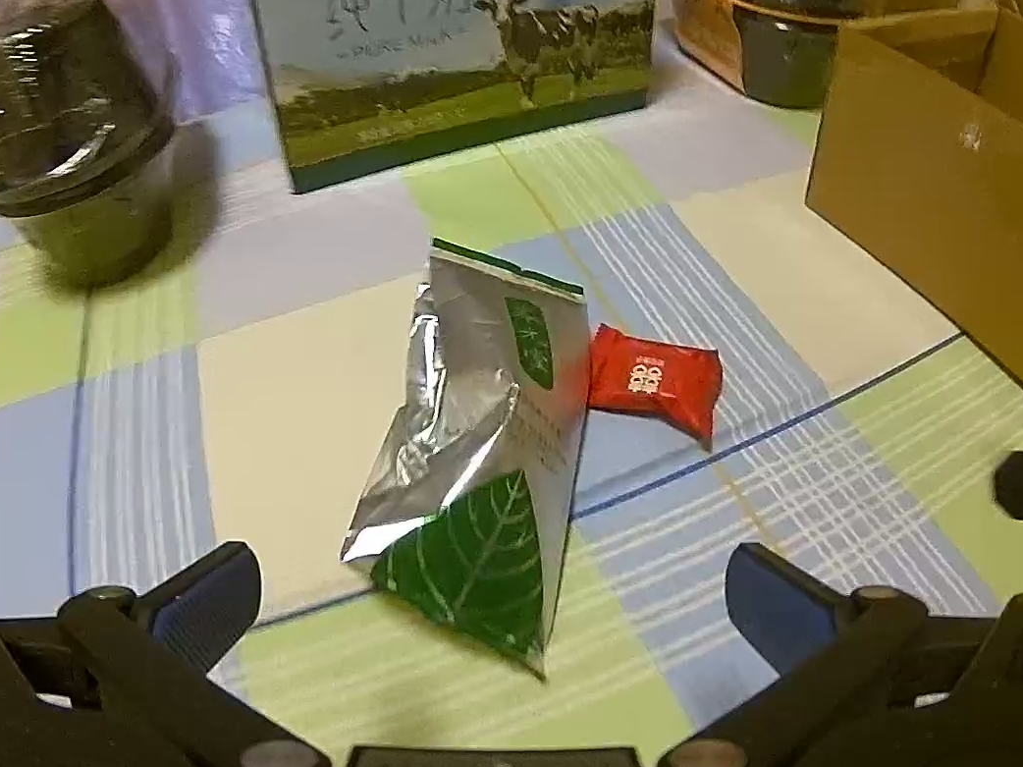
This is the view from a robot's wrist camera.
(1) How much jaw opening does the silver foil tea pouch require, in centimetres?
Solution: 7.9 cm.
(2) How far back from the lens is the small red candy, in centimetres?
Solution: 32.5 cm.
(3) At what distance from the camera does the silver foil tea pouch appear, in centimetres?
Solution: 25.4 cm.
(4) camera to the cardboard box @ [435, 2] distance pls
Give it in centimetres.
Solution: 40.8 cm.
